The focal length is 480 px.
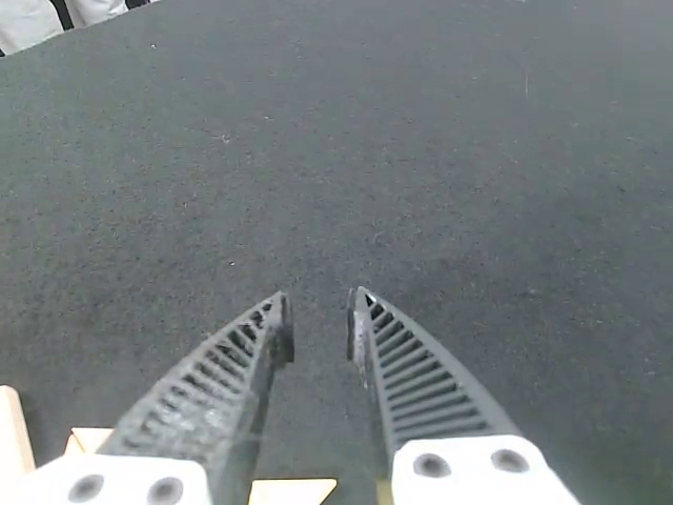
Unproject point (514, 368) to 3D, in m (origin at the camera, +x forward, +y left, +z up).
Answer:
(0.196, -0.075, -0.050)

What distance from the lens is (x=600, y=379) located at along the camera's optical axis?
19.1cm

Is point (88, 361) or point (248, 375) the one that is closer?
point (248, 375)

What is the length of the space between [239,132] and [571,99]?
0.19 m

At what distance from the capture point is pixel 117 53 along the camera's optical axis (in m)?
0.33

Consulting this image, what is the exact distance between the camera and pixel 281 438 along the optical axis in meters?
0.19

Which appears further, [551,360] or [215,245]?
[215,245]

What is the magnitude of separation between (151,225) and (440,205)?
15.0 cm

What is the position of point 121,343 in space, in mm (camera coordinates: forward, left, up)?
(218, 95, -44)

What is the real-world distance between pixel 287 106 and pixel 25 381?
19.7 cm

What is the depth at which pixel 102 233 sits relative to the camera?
252 millimetres

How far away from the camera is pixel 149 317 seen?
0.732 feet

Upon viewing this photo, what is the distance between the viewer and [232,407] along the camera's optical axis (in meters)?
0.09

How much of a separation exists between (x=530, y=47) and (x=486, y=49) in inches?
1.06

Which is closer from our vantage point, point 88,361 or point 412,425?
point 412,425

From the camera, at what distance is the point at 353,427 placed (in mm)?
189

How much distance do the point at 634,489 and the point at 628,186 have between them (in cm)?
14.1

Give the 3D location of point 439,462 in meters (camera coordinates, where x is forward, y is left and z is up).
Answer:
(0.077, -0.018, -0.035)

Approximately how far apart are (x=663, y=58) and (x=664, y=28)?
0.03 meters

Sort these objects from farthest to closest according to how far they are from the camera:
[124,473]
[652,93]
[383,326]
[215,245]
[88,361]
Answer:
[652,93] → [215,245] → [88,361] → [383,326] → [124,473]

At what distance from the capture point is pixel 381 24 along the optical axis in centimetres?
32.6

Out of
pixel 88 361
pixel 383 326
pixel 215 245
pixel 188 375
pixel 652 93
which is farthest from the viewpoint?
pixel 652 93

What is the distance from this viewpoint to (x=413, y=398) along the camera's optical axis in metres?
0.09
